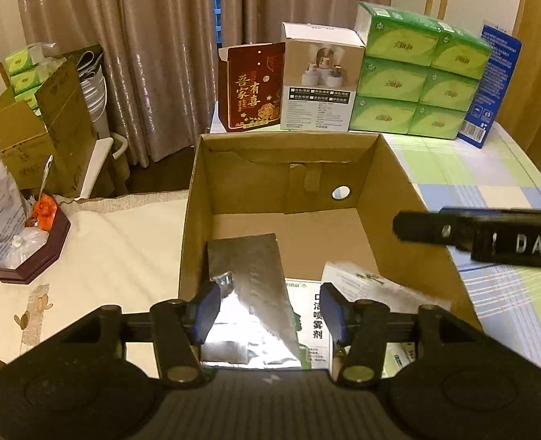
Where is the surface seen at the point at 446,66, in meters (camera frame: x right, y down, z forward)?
(0.326, -0.283, 0.433)

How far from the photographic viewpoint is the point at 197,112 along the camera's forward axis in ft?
4.919

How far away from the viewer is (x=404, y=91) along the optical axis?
1.597 feet

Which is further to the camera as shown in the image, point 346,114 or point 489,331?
point 346,114

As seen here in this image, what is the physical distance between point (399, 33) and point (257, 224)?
0.389 meters

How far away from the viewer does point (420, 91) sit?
1.584 ft

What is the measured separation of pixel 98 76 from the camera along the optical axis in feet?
3.378

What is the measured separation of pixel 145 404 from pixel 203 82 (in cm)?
155.1

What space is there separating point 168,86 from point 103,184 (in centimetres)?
64.1

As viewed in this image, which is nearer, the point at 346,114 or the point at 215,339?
the point at 215,339

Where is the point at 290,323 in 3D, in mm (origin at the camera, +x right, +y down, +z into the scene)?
(18, 94, 260)

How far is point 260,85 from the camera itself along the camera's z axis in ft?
1.548

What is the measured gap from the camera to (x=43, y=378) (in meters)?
0.047

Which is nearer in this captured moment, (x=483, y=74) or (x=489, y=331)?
(x=489, y=331)

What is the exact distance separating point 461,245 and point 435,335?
0.071m

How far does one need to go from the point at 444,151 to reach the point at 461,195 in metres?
0.135

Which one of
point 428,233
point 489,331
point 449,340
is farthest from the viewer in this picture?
point 489,331

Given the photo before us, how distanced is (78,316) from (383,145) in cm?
69.4

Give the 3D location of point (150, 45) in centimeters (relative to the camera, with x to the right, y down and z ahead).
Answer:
(-57.4, -82.4, 117.1)

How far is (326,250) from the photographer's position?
37.8 cm

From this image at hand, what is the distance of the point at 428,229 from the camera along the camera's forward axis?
14.9 centimetres

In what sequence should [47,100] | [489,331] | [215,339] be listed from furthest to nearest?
[47,100], [489,331], [215,339]

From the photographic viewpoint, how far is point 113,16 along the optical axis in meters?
0.973
